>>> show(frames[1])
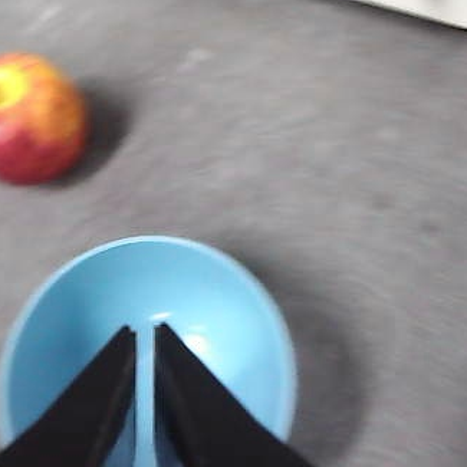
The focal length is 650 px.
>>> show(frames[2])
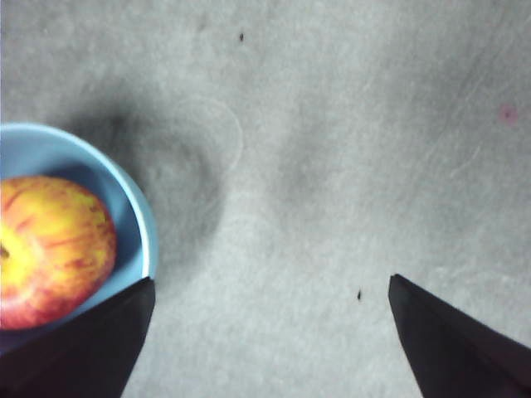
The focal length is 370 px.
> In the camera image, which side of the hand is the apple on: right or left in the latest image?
Left
